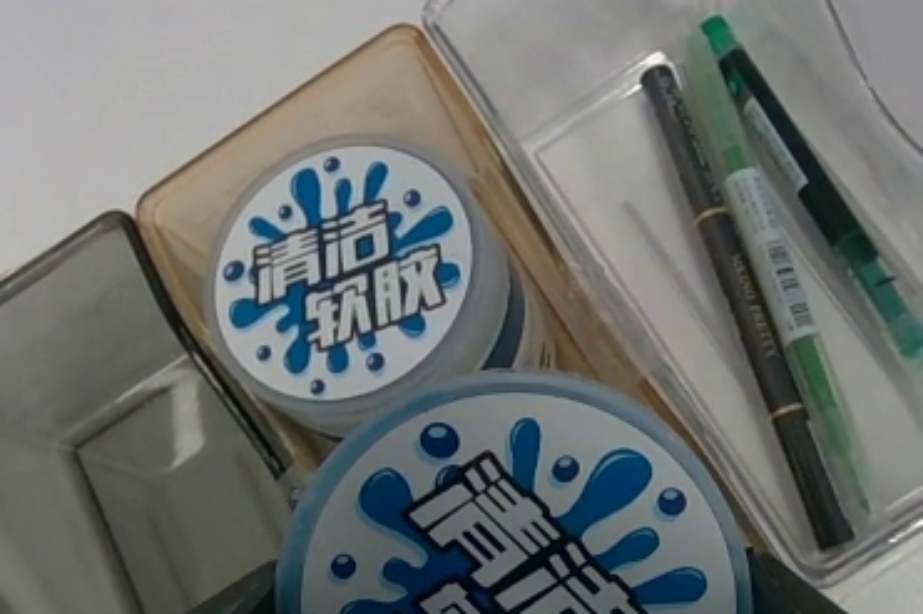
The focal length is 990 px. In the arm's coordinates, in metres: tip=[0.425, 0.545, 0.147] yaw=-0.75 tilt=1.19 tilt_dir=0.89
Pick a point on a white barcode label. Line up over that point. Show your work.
White barcode label: at (745, 192)
Where the gripper would land: (520, 576)
Gap right in the image ≈ 0.041 m
Gap up in the image ≈ 0.115 m
Image right, in the arm's axes = (cos(yaw), sin(yaw)) = (cos(-0.75), sin(-0.75)) = (0.732, -0.682)
Image up, in the arm's axes = (-sin(yaw), cos(yaw)) = (0.682, 0.732)
Move = gap right · image right + gap up · image up = 0.041 · (0.732, -0.682) + 0.115 · (0.682, 0.732) = (0.108, 0.056) m
New position = tip + move = (0.425, 0.545) + (0.108, 0.056) = (0.533, 0.601) m
Distance to move = √(0.108² + 0.056²) = 0.122 m
Lined up before moving (within 0.02 m)? 0.122 ≥ 0.02, so no
